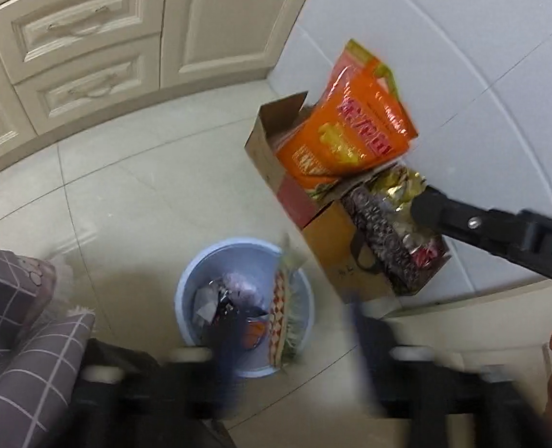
Please verify whether the lens is less than 50 centimetres from the spot at (362, 434).

No.

Let me know whether the spot at (234, 99) is farther from the camera than 45 centimetres.

Yes.

Measured from the camera, is the spot at (487, 52) farther than the spot at (148, 50)?

No.

How far from the camera would you say the spot at (329, 212) is?

68.1 centimetres.

Which has the larger depth value, the spot at (490, 14) or the spot at (211, 184)?

The spot at (211, 184).

How far are the spot at (234, 99) and the spot at (362, 434) from each other?

116.7 centimetres.

